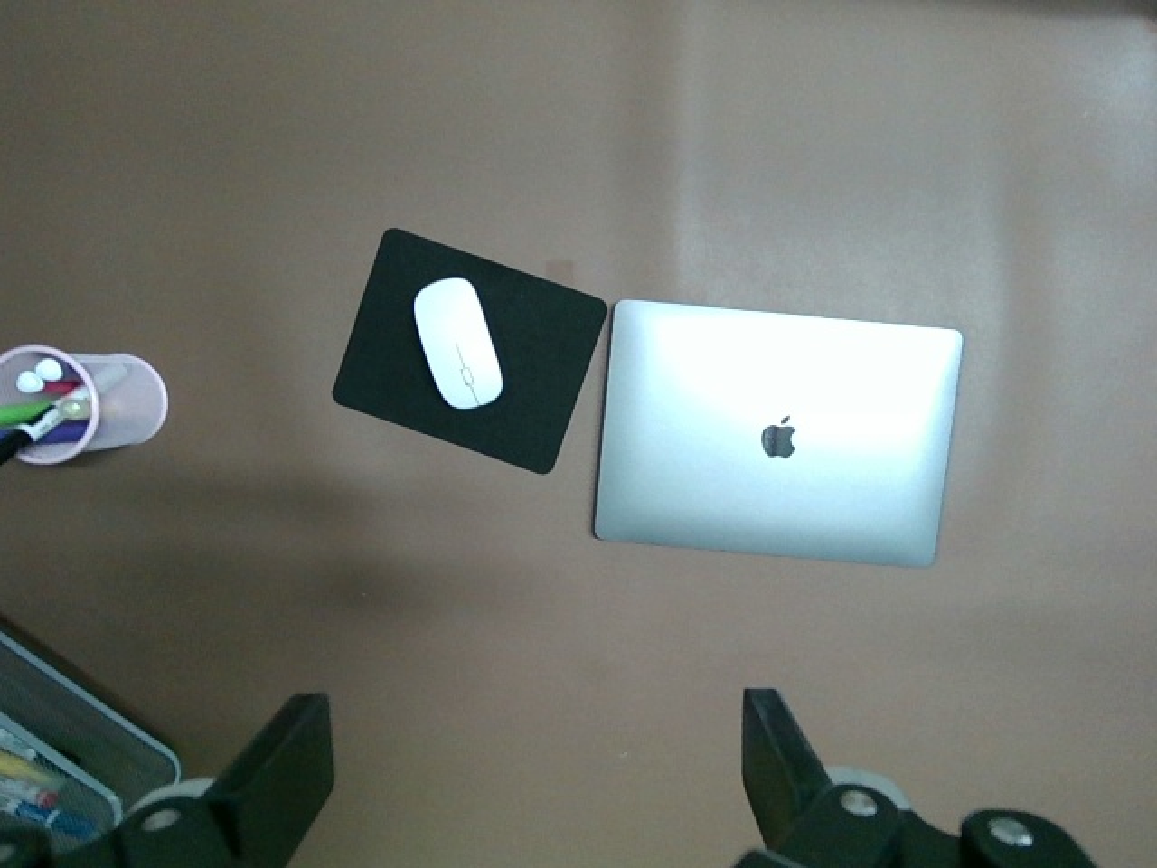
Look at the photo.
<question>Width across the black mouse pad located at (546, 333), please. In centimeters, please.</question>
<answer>20.5</answer>
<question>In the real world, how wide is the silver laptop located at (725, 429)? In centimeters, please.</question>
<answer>20.9</answer>
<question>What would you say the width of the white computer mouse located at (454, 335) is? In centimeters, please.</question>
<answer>5.5</answer>
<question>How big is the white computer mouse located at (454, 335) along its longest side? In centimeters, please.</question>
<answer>11.1</answer>
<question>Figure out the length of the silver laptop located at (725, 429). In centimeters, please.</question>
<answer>29.9</answer>
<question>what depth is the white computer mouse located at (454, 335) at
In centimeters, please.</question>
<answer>59.5</answer>
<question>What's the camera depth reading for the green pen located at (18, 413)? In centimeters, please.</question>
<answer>51.6</answer>
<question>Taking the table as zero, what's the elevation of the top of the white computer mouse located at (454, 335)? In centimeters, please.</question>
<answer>2.1</answer>
